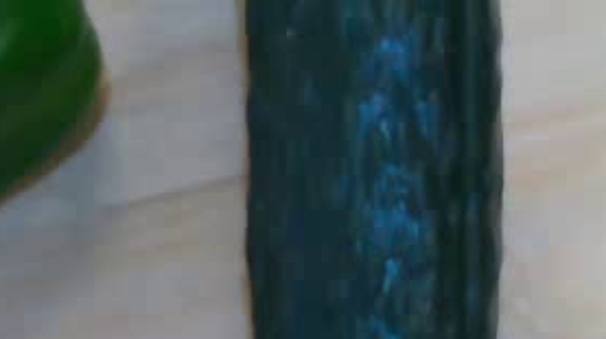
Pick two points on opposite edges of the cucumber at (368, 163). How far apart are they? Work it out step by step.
Actual size ≈ 3.1 cm
Endpoints: (251, 168), (500, 158)
Size in pixels = √((500 - 251)² + (168 - 158)²) = 249 px
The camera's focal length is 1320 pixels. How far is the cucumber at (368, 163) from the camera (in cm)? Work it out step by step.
Depth = focal length · actual size / size in pixels = 1320 · 3.1 / 249 = 16.4 cm
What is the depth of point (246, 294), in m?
0.25
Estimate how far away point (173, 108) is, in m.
0.25
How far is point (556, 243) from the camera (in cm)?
23.7
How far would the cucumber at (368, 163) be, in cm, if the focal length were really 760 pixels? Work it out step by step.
Depth = focal length · actual size / size in pixels = 760 · 3.1 / 249 = 9.5 cm
